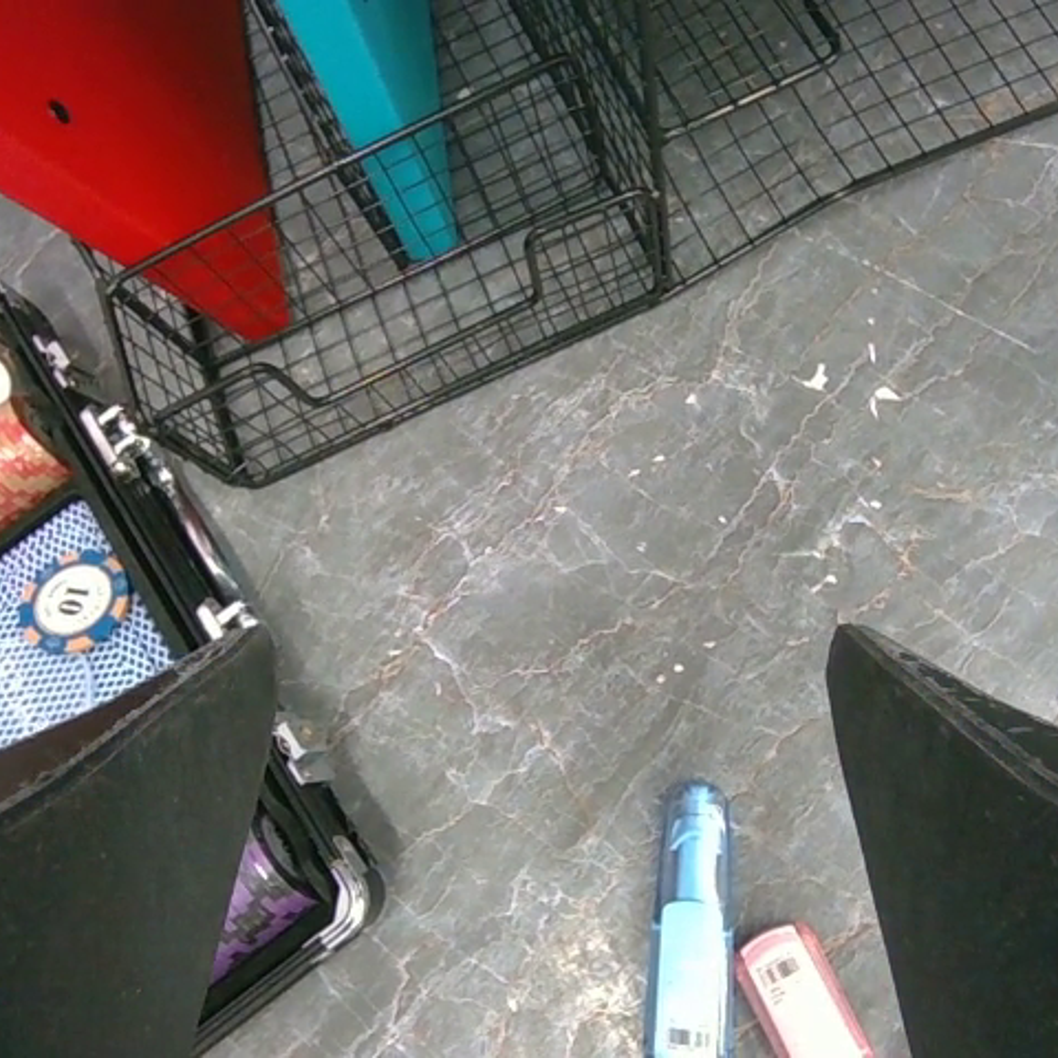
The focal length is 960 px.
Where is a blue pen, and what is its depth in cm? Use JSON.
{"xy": [688, 975], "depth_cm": 28.7}
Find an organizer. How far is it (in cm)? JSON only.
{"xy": [629, 111], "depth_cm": 29.9}
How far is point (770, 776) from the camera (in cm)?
31.4
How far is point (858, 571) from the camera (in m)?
0.33
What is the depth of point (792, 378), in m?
0.35
